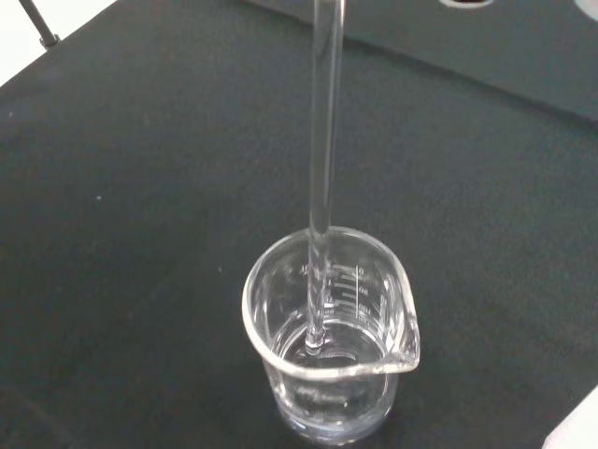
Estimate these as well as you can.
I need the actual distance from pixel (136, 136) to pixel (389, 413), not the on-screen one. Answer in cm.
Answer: 27 centimeters.
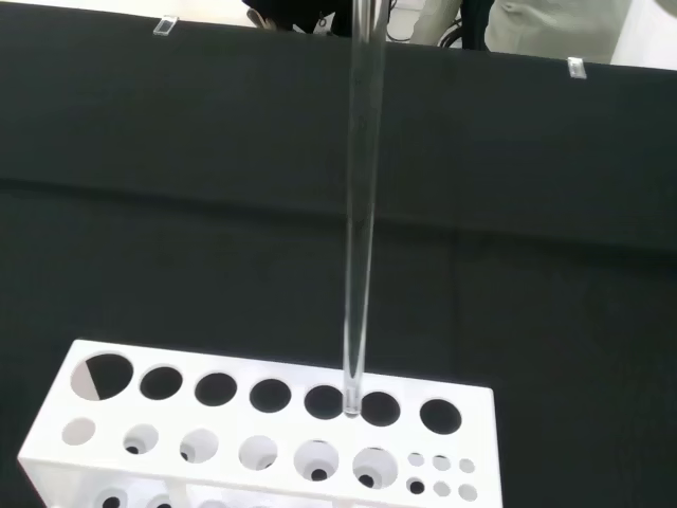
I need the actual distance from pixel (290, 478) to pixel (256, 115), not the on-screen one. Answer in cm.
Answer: 46 centimeters.
